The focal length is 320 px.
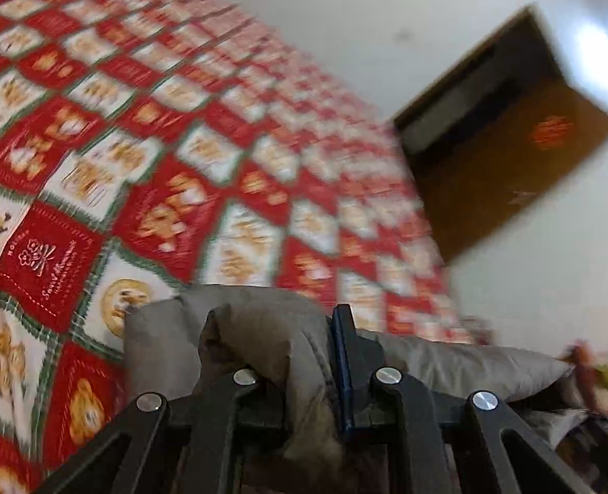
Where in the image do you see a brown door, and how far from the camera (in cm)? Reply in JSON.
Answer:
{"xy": [515, 144], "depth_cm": 193.0}

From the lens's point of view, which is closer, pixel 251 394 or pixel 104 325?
pixel 251 394

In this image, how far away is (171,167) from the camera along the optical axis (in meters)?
0.323

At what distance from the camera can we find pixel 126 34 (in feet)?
1.286

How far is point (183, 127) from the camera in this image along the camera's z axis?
37.2 cm

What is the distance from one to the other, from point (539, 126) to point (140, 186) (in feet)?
8.422

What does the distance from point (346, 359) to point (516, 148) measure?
2536 mm

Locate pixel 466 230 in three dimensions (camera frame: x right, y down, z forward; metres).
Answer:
(1.180, -0.108, 2.096)

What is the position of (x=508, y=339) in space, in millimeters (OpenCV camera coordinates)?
(1186, 560, 1518)

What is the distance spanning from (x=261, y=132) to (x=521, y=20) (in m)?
2.549

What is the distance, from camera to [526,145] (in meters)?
1.841

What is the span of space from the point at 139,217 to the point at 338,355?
0.243 m

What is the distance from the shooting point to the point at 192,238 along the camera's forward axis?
0.973 ft

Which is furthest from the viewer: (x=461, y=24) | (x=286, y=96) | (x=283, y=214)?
(x=461, y=24)

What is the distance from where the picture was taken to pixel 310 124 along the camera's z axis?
2.173 ft

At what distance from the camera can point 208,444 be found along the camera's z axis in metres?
0.056

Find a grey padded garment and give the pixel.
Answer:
(464, 367)

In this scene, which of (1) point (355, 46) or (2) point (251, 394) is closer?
(2) point (251, 394)

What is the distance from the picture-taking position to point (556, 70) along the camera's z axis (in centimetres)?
165.0
